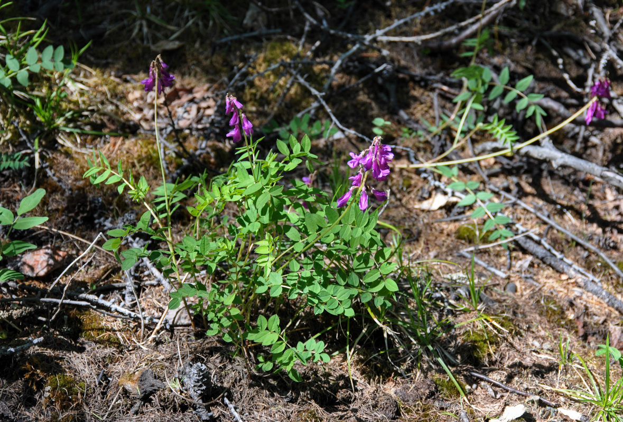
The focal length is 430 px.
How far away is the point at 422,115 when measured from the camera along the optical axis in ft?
12.2

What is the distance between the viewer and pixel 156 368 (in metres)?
2.01

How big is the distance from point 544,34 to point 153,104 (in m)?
3.48

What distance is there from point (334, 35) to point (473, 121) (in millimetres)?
1475

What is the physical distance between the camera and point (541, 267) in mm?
2924

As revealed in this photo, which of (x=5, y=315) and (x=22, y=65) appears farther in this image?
(x=22, y=65)

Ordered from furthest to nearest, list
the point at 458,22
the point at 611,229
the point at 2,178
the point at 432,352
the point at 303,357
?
the point at 458,22, the point at 611,229, the point at 2,178, the point at 432,352, the point at 303,357

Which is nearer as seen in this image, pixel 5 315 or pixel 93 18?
pixel 5 315

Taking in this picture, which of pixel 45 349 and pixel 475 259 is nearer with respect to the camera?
pixel 45 349

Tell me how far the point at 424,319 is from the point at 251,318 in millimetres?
901

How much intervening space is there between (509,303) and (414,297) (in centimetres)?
65

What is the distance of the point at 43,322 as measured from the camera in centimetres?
215

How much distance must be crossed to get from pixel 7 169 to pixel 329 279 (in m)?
2.25

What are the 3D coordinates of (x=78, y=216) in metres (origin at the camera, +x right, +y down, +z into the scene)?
(-1.44, 0.03, 2.65)

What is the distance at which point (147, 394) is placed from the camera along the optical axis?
6.27 feet

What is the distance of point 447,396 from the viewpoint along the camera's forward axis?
210cm

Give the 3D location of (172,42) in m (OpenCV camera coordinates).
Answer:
(-1.18, -1.43, 3.62)

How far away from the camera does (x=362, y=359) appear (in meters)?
2.19

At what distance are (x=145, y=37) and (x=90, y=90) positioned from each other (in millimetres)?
751

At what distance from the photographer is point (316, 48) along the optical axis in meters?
3.79

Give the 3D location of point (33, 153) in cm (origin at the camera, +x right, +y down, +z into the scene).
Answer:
(-185, -39, 284)

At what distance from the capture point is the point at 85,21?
3691 mm

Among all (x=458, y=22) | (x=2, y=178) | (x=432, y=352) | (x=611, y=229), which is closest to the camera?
(x=432, y=352)
